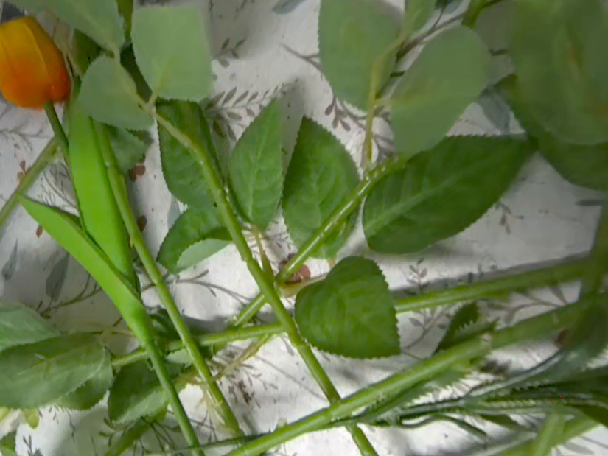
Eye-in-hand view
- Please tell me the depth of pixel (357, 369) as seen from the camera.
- Looks like 0.20m.
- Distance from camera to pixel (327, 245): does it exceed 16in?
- No.
